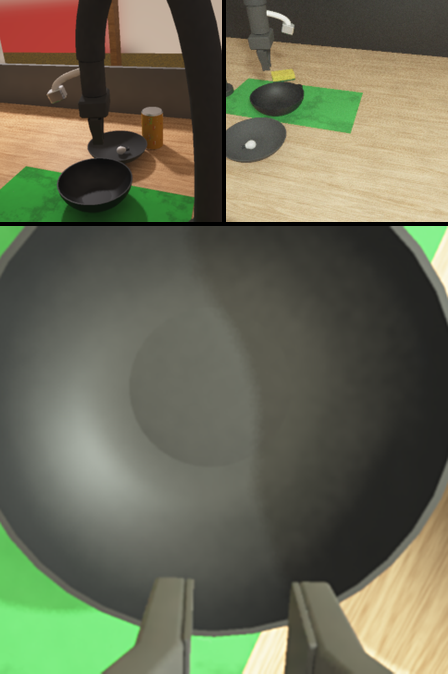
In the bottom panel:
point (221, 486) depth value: 11 in
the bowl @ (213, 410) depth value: 10 in
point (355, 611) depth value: 12 in
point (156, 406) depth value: 10 in
